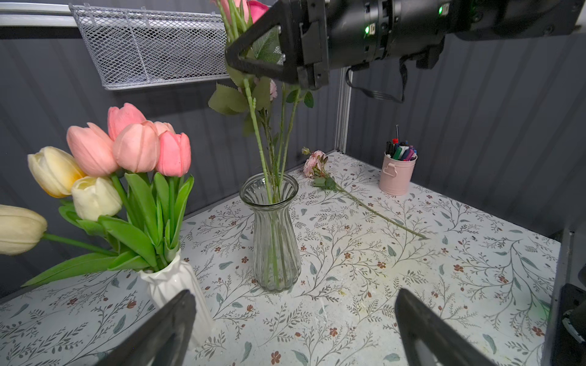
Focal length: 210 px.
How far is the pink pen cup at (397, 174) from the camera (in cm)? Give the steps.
True size ~ 10.7 cm
Endpoints: (393, 194), (400, 160)
Size in the image = sqrt((400 - 393)**2 + (194 - 160)**2) = 35 px
Depth = focal length * true size / size in the image = 210 * 10.7 / 35 = 64.2 cm
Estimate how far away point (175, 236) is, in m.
0.259
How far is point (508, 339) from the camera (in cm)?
34.0
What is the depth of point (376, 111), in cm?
81.0
